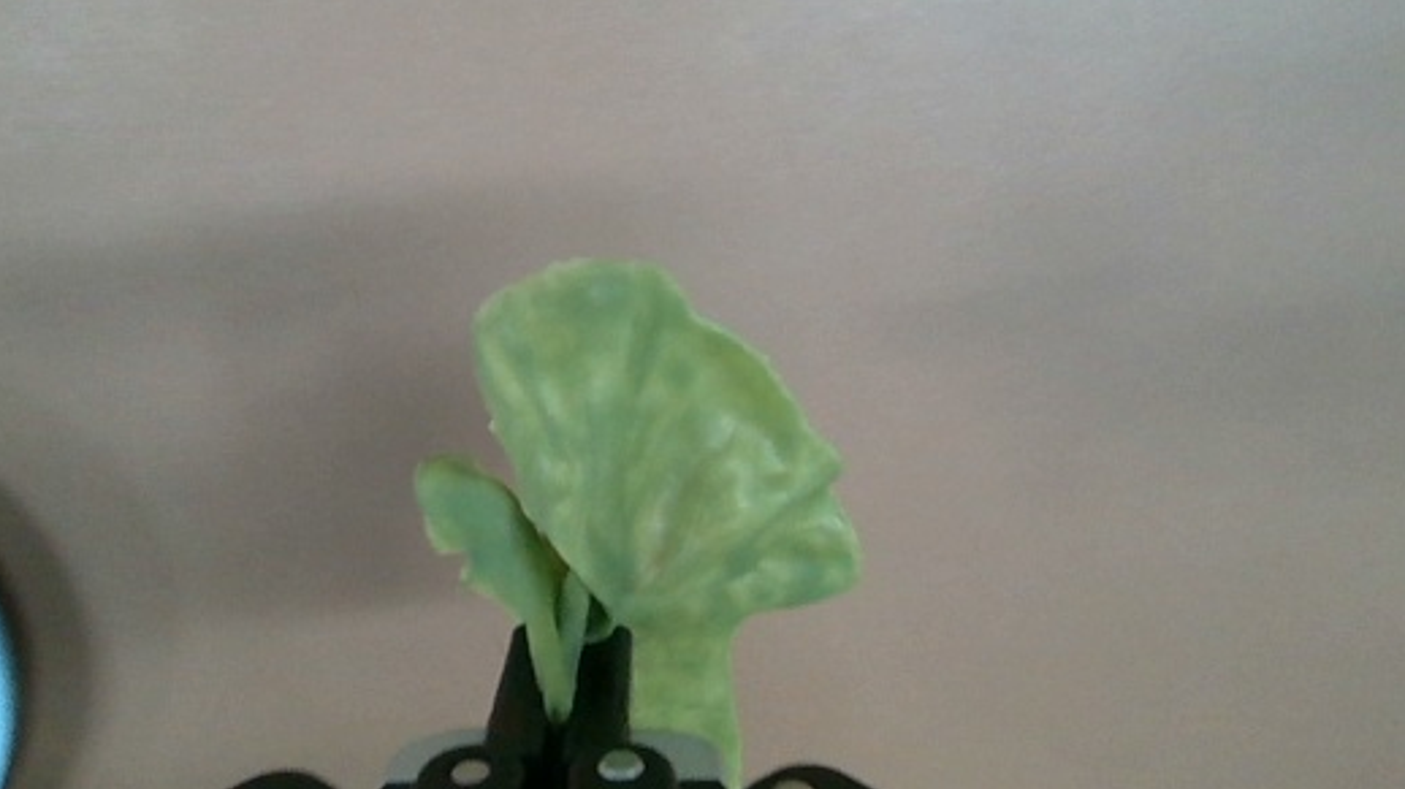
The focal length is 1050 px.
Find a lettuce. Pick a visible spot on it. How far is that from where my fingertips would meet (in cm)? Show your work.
Where the fingertips would meet: at (572, 676), depth ~ 16.4 cm
Lettuce: at (649, 467), depth ~ 15.2 cm
Ahead = object depth - fingertip depth = 15.2 - 16.4 = -1.2 cm
Right of the fingertips ~ 1.2 cm
Down from the fingertips ~ -3.5 cm
Total distance = sqrt(ahead**2 + right**2 + down**2) = sqrt((-1.2)**2 + 1.2**2 + (-3.5)**2) = 3.9 cm
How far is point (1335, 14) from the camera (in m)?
0.332
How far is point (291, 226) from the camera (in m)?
0.353
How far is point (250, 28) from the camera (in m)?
0.340
